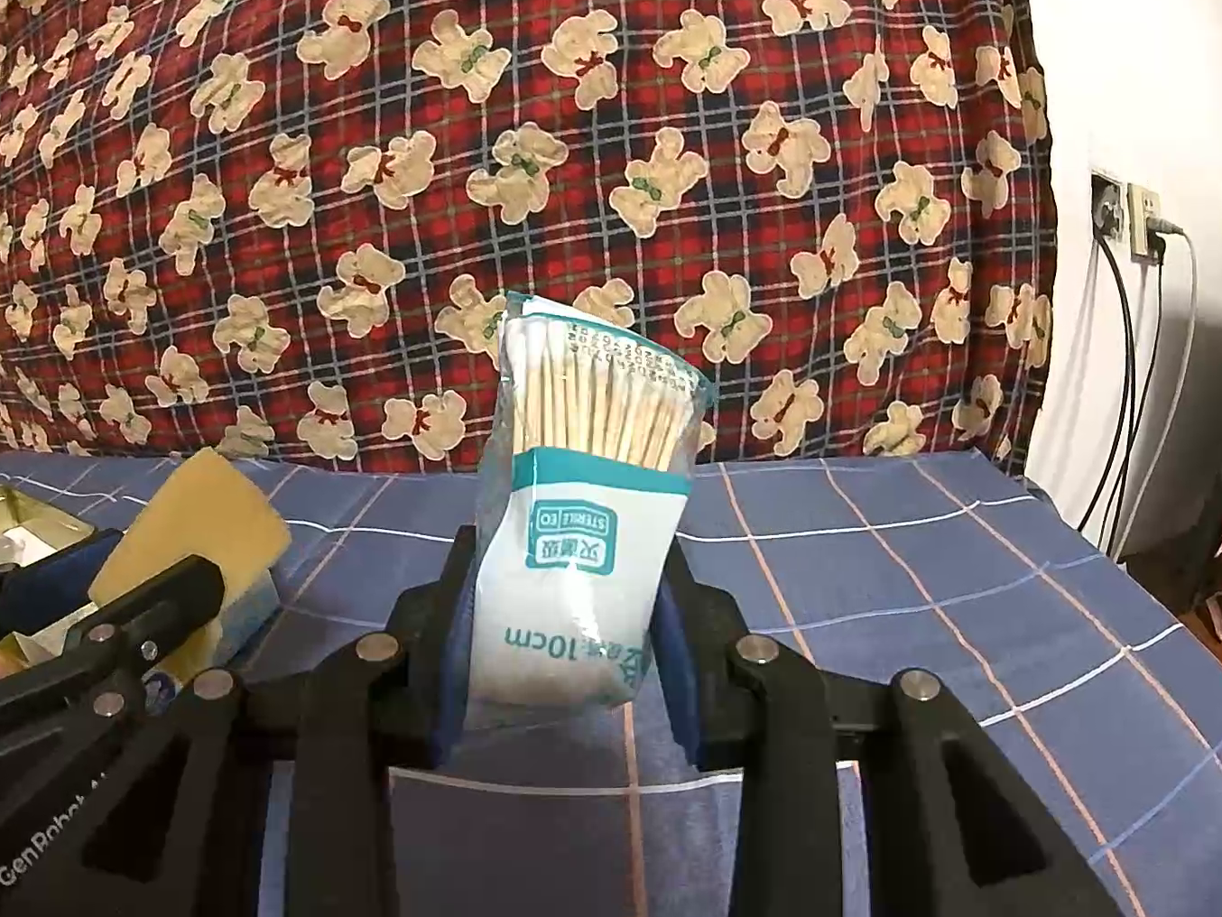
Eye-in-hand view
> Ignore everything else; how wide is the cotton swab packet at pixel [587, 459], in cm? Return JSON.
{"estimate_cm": 4.0}
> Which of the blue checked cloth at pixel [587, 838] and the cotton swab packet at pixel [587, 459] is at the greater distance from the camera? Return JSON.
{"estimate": "blue checked cloth"}
